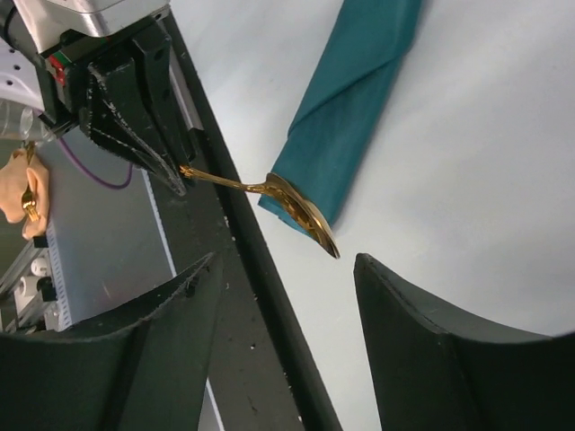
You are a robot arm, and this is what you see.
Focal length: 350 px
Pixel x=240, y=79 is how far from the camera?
~17.5 in
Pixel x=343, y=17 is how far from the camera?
~13.5 in
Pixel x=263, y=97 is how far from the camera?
~16.6 in
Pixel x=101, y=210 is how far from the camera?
~25.1 in
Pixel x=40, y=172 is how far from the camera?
~30.7 in
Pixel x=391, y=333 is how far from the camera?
~3.7 in
